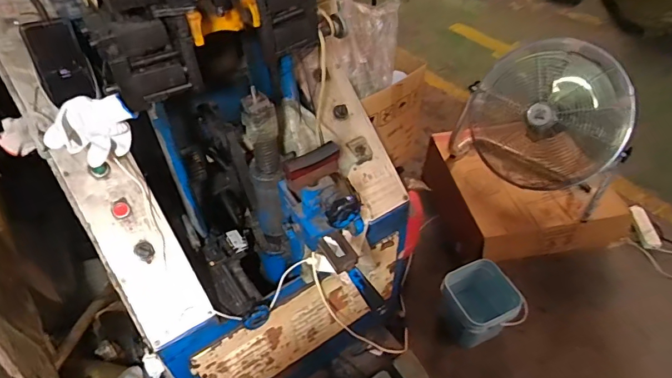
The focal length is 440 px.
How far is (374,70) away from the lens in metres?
1.317

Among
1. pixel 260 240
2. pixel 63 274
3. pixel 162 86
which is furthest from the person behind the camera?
pixel 63 274

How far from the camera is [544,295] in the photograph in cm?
160.9

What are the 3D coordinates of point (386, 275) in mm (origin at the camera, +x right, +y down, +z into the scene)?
(140, 244, 1216)

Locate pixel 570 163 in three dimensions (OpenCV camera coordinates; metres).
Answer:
(0.930, -0.100, 1.719)

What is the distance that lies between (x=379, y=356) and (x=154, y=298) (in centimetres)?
79.2

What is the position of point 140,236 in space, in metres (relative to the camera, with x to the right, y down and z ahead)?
(-0.378, 0.092, 0.846)

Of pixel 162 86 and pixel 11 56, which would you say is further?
pixel 11 56

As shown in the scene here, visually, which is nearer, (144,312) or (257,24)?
(257,24)

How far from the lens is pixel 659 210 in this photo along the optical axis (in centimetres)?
198.2

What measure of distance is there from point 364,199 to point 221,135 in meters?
0.360

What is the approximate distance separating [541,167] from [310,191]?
57.44 inches

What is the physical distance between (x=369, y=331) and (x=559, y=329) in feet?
2.562

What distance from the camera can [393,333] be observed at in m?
1.491

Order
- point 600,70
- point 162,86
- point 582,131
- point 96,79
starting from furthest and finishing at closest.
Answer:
point 582,131
point 600,70
point 96,79
point 162,86

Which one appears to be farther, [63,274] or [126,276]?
[63,274]

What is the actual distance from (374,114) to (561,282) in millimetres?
970

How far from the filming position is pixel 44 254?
1221mm

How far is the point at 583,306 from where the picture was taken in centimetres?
162.5

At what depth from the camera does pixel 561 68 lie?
1.447 metres

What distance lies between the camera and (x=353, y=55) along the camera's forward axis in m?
1.348

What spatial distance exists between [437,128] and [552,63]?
41.38 inches

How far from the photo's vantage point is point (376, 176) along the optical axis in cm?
106.5
